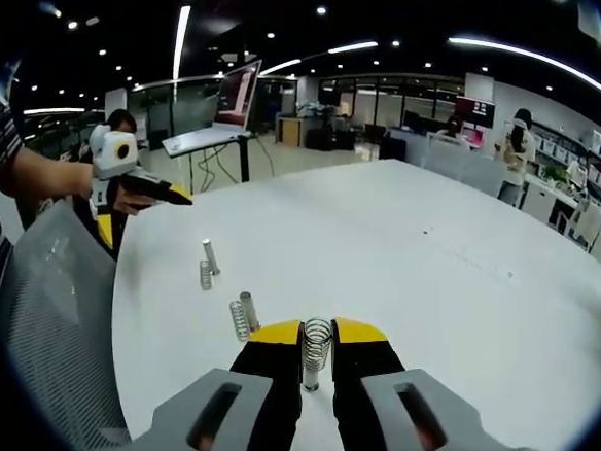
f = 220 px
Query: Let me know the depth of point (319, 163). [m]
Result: approximately 4.18 m
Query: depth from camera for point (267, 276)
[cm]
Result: approximately 31 cm
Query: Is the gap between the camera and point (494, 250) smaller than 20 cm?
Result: no
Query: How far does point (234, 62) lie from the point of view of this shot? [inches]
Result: approximately 175 in
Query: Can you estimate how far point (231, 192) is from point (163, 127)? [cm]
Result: approximately 566 cm
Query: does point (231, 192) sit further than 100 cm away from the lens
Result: no
